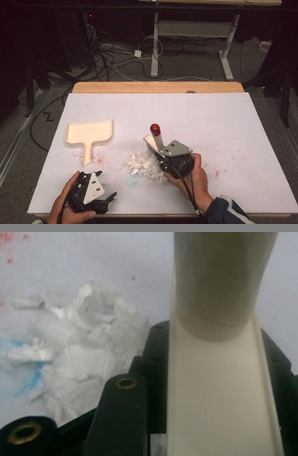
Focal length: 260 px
point 193,410 observed depth (inches): 2.8
distance camera to point 87,426 (inches): 2.9
more remote of the brush handle at 222,340 and the scraps at 86,347: scraps
camera-to-point 86,361 distance (inches): 6.8
point 18,323 vs point 110,247 nearer: point 18,323
point 173,399 z distance from camera (inches): 2.9
3D dist the brush handle at 222,340 to the scraps at 86,347 (inches): 4.5
point 193,339 depth from viewpoint (inches): 3.4
